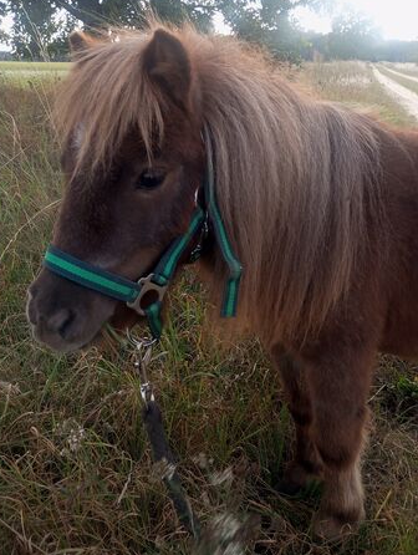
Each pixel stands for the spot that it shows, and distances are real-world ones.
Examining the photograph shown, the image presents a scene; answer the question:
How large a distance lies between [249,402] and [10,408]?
1053mm

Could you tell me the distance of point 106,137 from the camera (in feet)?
4.75

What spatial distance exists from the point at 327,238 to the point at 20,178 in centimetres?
256

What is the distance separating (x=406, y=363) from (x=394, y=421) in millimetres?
547

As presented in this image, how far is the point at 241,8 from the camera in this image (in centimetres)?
778

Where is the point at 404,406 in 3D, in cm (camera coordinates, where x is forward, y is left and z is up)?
(289, -110, -72)

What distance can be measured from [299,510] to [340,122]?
160 centimetres

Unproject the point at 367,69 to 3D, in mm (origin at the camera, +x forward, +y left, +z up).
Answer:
(24161, -7521, 9879)

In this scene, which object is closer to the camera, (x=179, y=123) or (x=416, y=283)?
(x=179, y=123)

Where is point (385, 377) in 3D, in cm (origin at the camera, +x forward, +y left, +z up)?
(301, -103, -58)

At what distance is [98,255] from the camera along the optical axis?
1471mm

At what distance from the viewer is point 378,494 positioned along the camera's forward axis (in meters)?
2.29

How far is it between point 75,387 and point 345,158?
150 centimetres

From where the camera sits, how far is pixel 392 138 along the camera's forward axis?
204cm

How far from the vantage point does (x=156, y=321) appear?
1693 mm

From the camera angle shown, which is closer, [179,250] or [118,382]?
[179,250]

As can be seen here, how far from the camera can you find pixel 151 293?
5.19 feet

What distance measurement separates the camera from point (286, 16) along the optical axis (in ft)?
26.6

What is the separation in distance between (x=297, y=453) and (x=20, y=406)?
1.25 m

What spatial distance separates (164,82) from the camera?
4.87 ft

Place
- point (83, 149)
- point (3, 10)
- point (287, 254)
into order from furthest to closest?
1. point (3, 10)
2. point (287, 254)
3. point (83, 149)

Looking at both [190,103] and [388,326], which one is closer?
[190,103]

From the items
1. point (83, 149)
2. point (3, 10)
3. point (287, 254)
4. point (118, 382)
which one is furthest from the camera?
point (3, 10)
